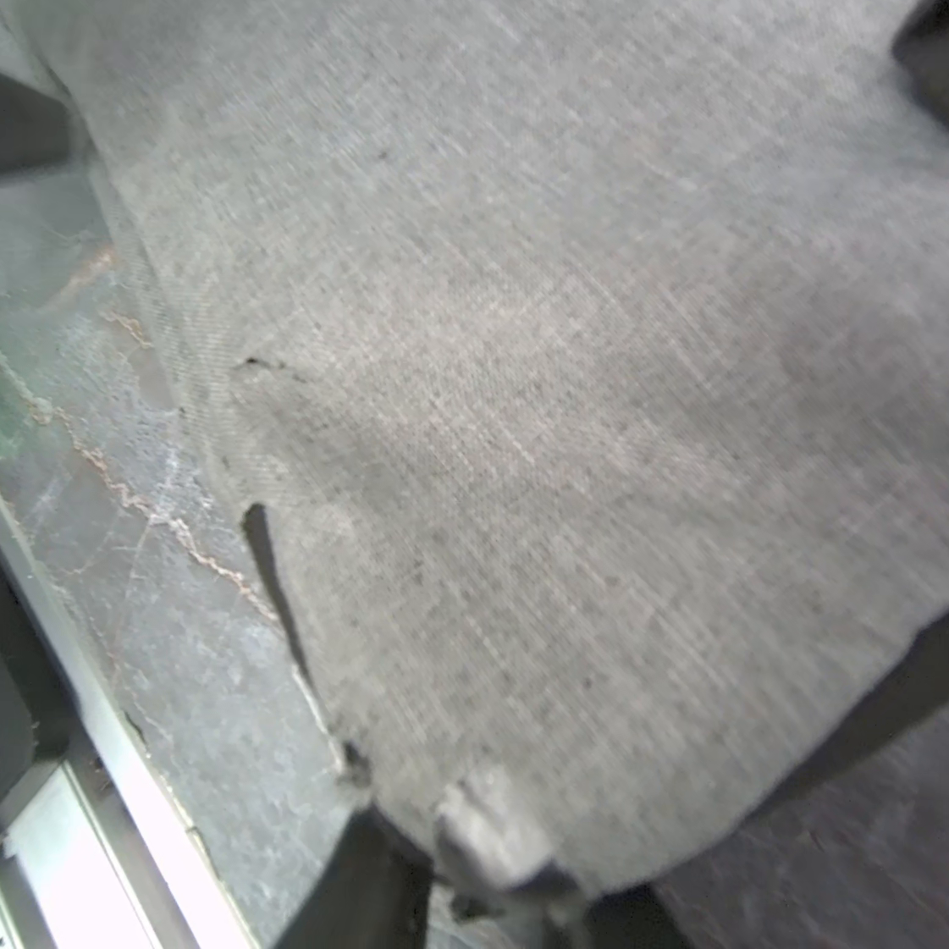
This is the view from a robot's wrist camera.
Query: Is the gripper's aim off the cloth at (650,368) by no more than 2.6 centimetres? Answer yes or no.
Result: No
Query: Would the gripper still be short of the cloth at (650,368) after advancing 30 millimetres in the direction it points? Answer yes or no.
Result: No
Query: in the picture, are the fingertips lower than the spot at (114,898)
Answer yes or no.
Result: No
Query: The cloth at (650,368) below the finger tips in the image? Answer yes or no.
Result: No
